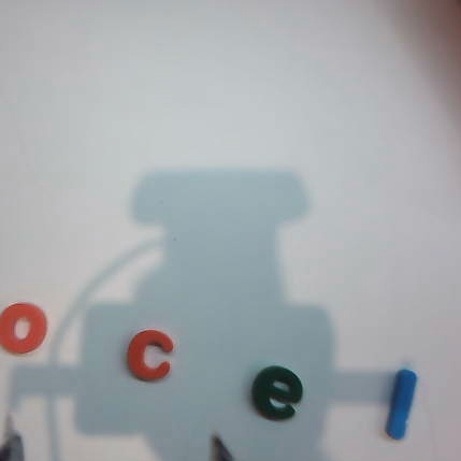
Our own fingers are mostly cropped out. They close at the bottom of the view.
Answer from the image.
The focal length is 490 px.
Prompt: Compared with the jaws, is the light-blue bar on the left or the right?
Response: right

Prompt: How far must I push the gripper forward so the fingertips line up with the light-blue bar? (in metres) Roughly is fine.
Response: 0.10 m

